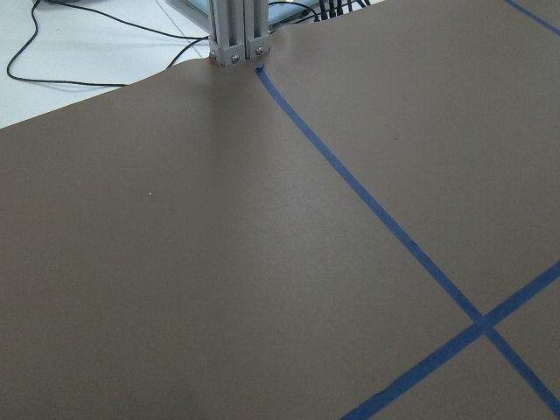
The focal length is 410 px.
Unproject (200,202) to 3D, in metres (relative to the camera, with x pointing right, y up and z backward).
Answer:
(-0.073, 0.008, -0.373)

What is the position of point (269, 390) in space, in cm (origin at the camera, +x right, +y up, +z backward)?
(-0.8, -12.6, -28.6)

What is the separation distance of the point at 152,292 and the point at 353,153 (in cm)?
23.2

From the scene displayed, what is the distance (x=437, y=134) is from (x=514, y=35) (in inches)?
9.17

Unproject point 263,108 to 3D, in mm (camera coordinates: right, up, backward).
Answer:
(-18, 113, -444)

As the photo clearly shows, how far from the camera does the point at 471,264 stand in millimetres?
345

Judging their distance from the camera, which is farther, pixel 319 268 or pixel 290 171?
pixel 290 171

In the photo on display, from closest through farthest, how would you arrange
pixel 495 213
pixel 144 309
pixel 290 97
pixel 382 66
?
pixel 144 309 → pixel 495 213 → pixel 290 97 → pixel 382 66

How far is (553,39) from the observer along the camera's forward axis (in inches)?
20.92

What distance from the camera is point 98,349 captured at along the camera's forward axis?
29.8 centimetres

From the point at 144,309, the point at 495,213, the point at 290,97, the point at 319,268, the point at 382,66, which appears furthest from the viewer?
the point at 382,66

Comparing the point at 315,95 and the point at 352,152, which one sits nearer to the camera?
the point at 352,152

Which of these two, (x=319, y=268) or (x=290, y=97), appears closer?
(x=319, y=268)

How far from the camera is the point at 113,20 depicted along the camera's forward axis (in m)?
0.687

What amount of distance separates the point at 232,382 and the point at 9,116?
0.498 m

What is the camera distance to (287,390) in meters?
0.286

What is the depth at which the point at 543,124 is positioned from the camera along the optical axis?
443mm

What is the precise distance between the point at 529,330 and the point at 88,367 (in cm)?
33.3

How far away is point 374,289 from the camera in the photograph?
1.083 feet

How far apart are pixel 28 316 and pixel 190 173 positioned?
17.8 cm

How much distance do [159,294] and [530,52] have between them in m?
0.530

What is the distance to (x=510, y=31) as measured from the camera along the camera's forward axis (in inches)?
21.21

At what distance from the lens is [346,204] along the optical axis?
37.6 centimetres
